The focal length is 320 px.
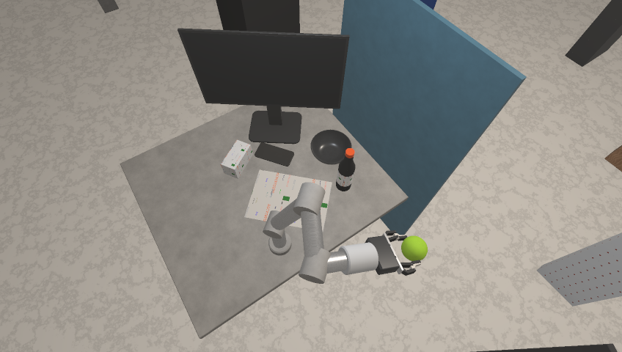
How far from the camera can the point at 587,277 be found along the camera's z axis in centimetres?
171.9

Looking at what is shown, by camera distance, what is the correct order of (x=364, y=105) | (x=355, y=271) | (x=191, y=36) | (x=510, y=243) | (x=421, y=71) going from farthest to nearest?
(x=510, y=243), (x=364, y=105), (x=421, y=71), (x=191, y=36), (x=355, y=271)

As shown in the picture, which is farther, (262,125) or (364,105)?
(364,105)

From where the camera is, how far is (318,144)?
4.422 ft

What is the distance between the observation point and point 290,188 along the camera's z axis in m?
1.261

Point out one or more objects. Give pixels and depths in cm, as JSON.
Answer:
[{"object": "monitor", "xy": [268, 75], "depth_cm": 114.7}, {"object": "bottle", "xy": [345, 171], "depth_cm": 113.3}, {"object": "phone", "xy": [274, 154], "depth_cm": 133.1}, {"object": "bowl", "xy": [330, 147], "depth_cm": 135.8}]

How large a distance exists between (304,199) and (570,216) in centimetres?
230.2

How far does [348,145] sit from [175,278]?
0.803 m

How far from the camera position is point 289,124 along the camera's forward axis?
55.43 inches

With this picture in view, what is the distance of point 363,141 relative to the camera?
1835mm

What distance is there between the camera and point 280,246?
1.089 meters

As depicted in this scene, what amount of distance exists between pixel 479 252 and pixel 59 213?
2.765 m

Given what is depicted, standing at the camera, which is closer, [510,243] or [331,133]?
[331,133]

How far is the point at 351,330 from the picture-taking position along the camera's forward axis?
182.7cm

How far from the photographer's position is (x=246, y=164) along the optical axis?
4.284 feet

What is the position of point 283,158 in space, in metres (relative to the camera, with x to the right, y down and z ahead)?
(-0.113, -0.074, 1.323)

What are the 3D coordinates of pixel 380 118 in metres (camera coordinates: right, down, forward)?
(0.338, -0.281, 1.578)

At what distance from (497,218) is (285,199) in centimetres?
166.0
